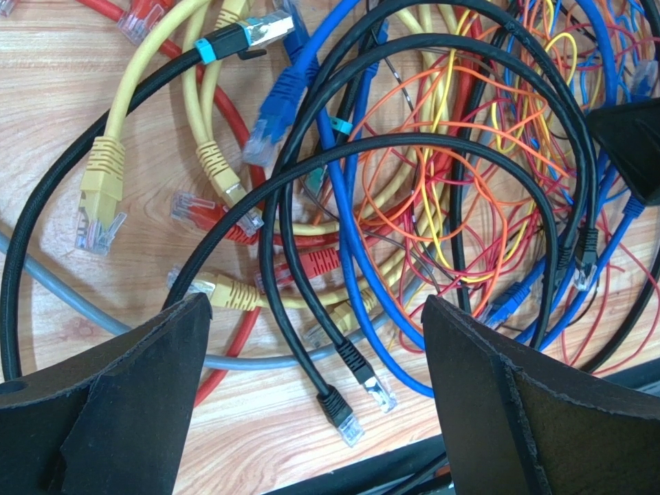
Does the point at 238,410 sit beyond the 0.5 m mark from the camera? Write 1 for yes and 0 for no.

0

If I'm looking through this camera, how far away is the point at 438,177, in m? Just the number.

0.246

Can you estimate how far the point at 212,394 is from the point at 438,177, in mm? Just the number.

167

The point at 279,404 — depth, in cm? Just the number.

24.6

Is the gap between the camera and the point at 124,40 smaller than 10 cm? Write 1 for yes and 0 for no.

0

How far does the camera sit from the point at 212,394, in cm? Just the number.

22.9

